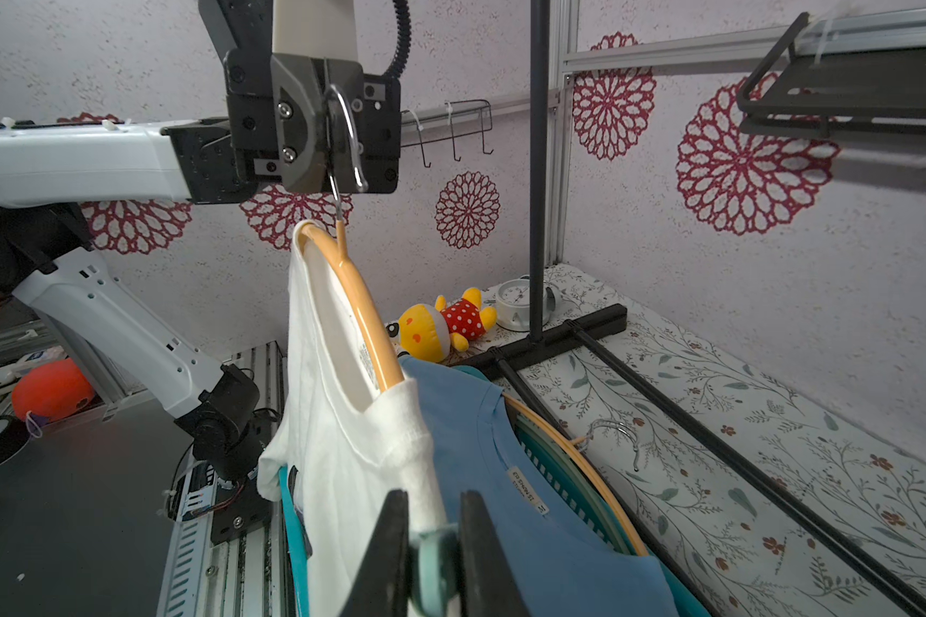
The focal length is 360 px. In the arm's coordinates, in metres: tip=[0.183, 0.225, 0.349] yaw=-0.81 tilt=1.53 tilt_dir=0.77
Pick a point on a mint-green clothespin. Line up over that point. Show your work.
Mint-green clothespin: at (434, 574)
Where the gripper would land: below the image
Offset right in the image ≈ 0.000 m
Offset up in the image ≈ -0.018 m, after correcting for the viewing angle (in raw pixels, the point is above the landing spot)
Image right, in the arm's axes = (cos(yaw), sin(yaw)) = (cos(-0.81), sin(-0.81)) = (0.689, -0.724)
Image up, in the arm's axes = (-sin(yaw), cos(yaw)) = (0.724, 0.689)
Move = offset right × image right + offset up × image up = 0.000 × (0.689, -0.724) + (-0.018) × (0.724, 0.689) = (-0.013, -0.012) m
New position = tip + move = (0.183, 0.225) + (-0.013, -0.012) = (0.170, 0.213) m
Distance to move = √((-0.013)² + (-0.012)²) = 0.018 m
Lined up before moving (within 0.02 m)? 0.018 < 0.02, so yes
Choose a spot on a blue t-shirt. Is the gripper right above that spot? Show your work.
Blue t-shirt: at (538, 495)
Where the gripper would land: below the image
Offset right in the image ≈ 0.063 m
Offset up in the image ≈ 0.151 m
Image right, in the arm's axes = (cos(yaw), sin(yaw)) = (cos(-0.81), sin(-0.81)) = (0.689, -0.724)
Image up, in the arm's axes = (-sin(yaw), cos(yaw)) = (0.724, 0.689)
Move = offset right × image right + offset up × image up = 0.063 × (0.689, -0.724) + 0.151 × (0.724, 0.689) = (0.153, 0.058) m
New position = tip + move = (0.183, 0.225) + (0.153, 0.058) = (0.336, 0.283) m
Distance to move = √(0.153² + 0.058²) = 0.164 m
Lined up (within 0.02 m)? 0.164 ≥ 0.02, so no
